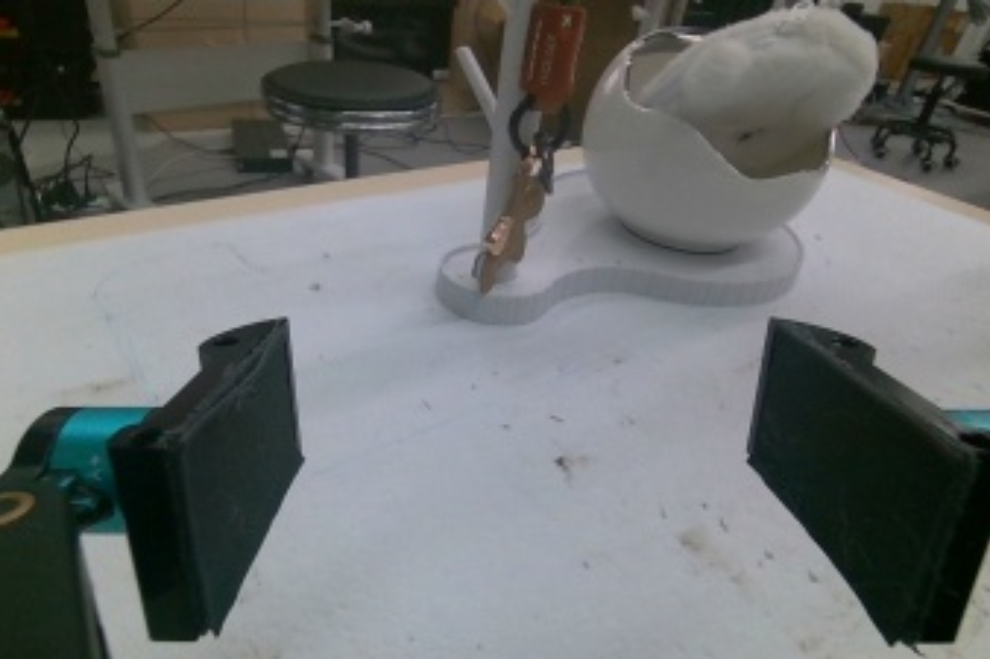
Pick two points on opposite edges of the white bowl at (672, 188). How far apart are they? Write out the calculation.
True span: about 12.2 cm
Edge pixels: (597, 88), (785, 218)
Span in the image = sqrt((785 - 597)^2 + (218 - 88)^2) = 229 px
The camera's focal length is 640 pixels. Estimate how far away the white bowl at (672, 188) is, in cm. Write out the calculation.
Depth = focal length * true span / span in the image = 640 * 12.2 / 229 = 34.1 cm
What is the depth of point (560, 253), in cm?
35.1
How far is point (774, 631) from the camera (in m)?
0.187
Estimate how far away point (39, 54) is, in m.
2.196
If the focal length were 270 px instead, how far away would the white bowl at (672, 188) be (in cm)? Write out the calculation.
Depth = focal length * true span / span in the image = 270 * 12.2 / 229 = 14.4 cm
